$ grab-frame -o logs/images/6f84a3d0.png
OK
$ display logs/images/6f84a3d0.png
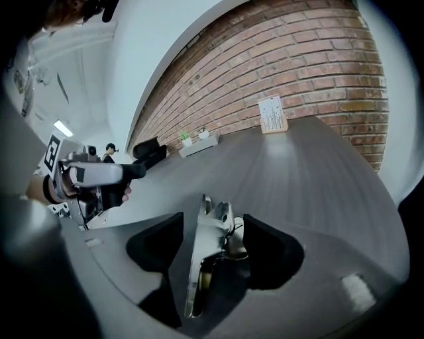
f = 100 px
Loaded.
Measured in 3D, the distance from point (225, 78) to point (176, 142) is 78.9 centimeters.
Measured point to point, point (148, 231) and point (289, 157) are 26.1 centimeters apart.
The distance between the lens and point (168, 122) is 93.3 centimeters.
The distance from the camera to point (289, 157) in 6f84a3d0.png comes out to 19.2 centimeters.
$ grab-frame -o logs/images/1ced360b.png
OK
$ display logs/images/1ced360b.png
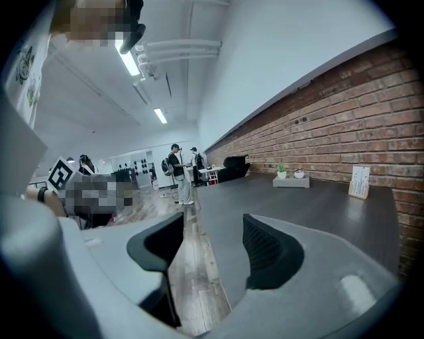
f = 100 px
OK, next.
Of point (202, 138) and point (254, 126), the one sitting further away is point (202, 138).
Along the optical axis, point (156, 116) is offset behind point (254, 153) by 223.2 centimeters.
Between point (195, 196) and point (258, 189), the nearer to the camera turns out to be point (258, 189).
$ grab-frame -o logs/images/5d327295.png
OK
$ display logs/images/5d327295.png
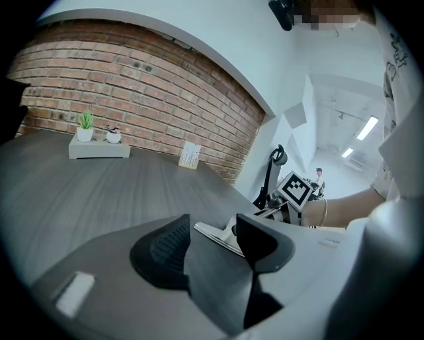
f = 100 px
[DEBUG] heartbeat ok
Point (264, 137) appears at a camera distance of 93.0 centimeters.
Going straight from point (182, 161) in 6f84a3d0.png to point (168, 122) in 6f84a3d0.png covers 63.7 centimeters.
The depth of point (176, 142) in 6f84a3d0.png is 104.9 centimeters.
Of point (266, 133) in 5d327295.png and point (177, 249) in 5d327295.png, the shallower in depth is point (177, 249) in 5d327295.png.
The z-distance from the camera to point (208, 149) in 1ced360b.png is 387.7 centimeters.
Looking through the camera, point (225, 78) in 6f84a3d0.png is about 46.0 centimeters away.
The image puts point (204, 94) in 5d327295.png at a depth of 56.6 centimeters.
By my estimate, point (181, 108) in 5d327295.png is 53.5 centimeters from the camera.
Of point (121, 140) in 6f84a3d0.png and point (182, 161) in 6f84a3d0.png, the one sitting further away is point (121, 140) in 6f84a3d0.png.
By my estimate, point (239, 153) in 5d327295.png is 97.5 centimeters from the camera.
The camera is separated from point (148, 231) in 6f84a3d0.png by 5.0 centimeters.
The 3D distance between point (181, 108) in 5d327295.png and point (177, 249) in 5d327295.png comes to 65.6 centimeters.
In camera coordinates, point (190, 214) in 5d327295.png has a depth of 24.0 centimeters.
